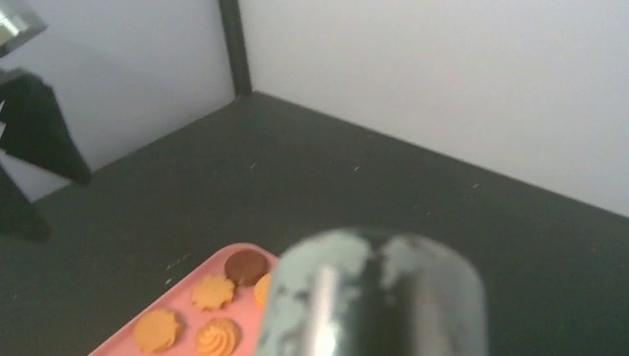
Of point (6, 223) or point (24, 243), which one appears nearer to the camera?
point (6, 223)

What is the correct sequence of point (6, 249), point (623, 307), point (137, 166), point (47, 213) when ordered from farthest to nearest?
point (137, 166), point (47, 213), point (6, 249), point (623, 307)

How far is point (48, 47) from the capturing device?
573 millimetres

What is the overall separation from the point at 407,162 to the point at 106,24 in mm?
501

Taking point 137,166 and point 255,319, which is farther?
point 137,166

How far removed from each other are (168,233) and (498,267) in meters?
0.392

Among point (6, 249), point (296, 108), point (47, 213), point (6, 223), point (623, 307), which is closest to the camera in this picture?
point (6, 223)

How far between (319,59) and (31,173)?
0.478m

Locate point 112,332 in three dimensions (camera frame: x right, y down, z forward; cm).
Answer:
(-19.7, 15.1, 40.0)

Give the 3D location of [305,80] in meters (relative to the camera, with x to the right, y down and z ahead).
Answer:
(-0.016, -0.183, 0.758)

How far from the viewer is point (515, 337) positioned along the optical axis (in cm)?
36.5

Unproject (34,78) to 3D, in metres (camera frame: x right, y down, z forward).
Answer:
(-0.215, -0.077, 0.318)

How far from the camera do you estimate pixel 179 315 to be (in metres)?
0.407

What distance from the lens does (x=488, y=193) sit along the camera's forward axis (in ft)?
1.751

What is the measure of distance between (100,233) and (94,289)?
0.312ft

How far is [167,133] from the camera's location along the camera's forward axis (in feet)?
2.523

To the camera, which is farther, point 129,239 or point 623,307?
point 129,239

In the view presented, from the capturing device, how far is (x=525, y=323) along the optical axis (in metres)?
0.376

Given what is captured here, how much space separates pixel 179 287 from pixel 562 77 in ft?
1.651

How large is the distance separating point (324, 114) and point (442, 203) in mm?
305

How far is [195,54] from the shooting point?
0.767 m

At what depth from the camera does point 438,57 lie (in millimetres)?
563

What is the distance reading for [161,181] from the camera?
1.971 ft
